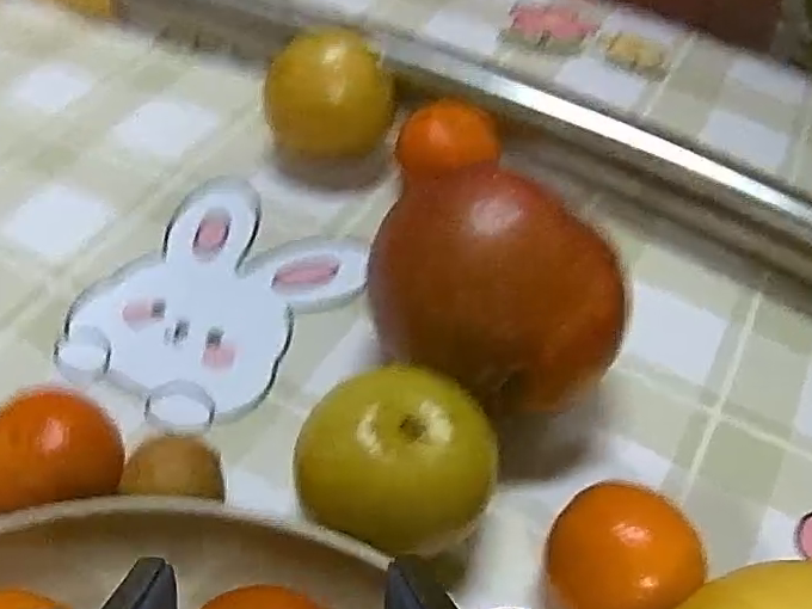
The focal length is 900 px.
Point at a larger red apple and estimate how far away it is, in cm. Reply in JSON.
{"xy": [490, 284], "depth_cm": 20.8}
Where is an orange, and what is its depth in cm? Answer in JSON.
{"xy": [45, 447], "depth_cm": 20.9}
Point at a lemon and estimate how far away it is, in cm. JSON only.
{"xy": [795, 608], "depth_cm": 14.7}
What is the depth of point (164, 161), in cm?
32.5
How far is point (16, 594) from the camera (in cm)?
18.8
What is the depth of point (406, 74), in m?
0.31
